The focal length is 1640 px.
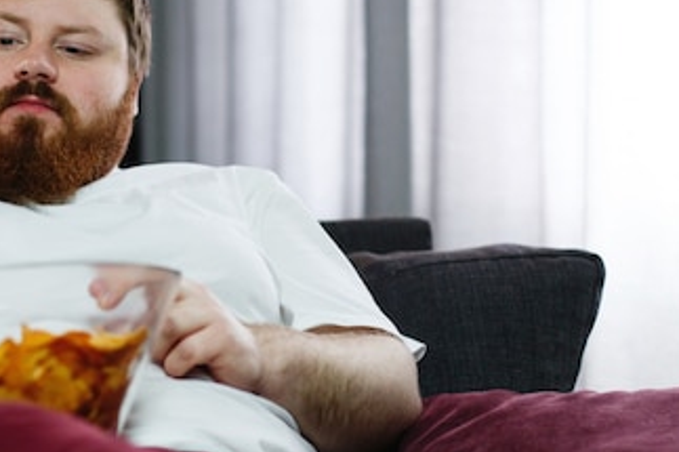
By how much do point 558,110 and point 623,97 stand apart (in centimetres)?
18

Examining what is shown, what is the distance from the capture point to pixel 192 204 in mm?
1729

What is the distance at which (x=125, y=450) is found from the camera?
943 millimetres

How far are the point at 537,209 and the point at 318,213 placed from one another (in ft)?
2.22

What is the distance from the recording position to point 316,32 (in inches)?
117

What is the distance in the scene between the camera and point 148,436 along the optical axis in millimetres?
1364

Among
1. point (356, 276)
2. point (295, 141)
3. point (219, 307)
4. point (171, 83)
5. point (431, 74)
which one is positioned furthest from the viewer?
point (171, 83)

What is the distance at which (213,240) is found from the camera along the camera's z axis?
5.36ft

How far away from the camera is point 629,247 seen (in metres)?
2.12

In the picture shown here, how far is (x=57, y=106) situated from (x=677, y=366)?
0.86 m

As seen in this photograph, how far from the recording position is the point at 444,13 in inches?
97.6

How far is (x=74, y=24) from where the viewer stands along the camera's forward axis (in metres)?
1.71

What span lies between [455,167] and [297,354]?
3.28ft

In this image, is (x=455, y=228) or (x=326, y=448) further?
(x=455, y=228)

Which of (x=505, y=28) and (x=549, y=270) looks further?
(x=505, y=28)

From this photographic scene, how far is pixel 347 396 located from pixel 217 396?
0.47ft

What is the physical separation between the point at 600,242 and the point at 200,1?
151 centimetres

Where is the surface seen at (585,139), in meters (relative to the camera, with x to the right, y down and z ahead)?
(0.33, -0.11, 2.20)

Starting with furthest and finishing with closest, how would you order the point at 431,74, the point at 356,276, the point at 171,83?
the point at 171,83, the point at 431,74, the point at 356,276

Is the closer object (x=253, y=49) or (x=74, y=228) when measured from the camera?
(x=74, y=228)

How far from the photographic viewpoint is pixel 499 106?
2.39 metres

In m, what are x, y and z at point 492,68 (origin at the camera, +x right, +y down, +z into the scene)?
(0.22, -0.23, 2.39)

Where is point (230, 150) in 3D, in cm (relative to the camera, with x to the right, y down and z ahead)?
(-22, -15, 332)
